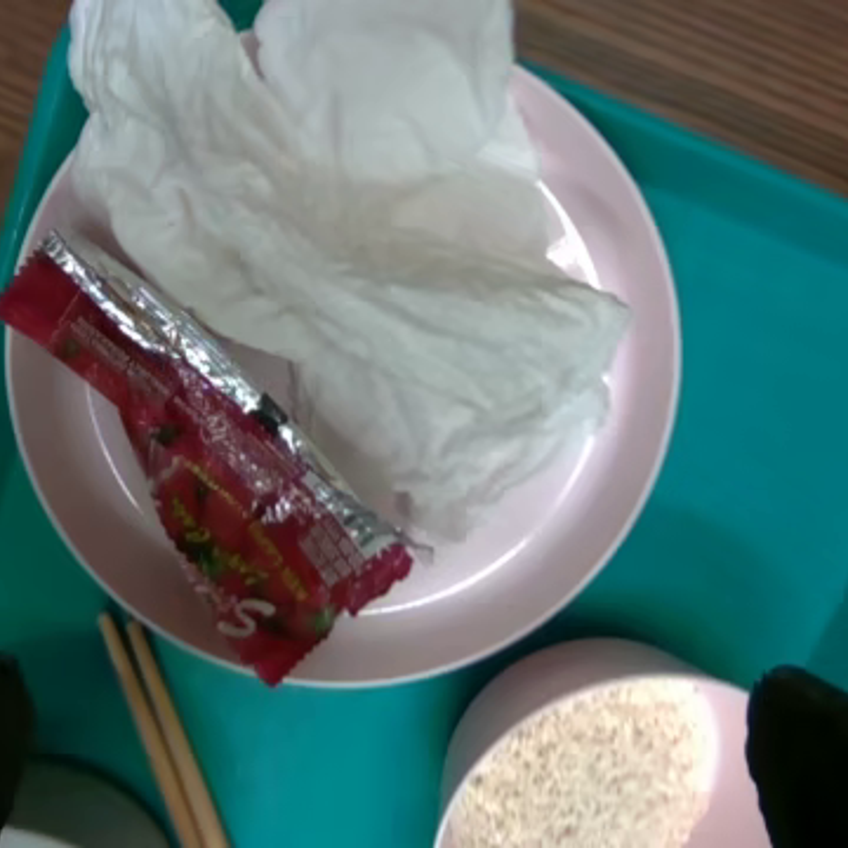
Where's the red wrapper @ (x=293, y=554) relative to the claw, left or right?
Left.
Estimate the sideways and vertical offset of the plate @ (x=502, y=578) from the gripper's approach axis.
Right by 35 mm, down by 76 mm.
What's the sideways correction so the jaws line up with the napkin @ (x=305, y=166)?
Left by 21 mm.
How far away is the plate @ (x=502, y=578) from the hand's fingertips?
150 mm.
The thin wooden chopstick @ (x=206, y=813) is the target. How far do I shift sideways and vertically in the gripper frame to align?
Left by 62 mm, down by 156 mm.
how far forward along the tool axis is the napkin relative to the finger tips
127 mm.
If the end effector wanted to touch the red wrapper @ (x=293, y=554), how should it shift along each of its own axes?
Left by 29 mm, down by 61 mm, forward by 115 mm.
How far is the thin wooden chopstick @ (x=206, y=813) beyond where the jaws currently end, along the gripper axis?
100 mm.
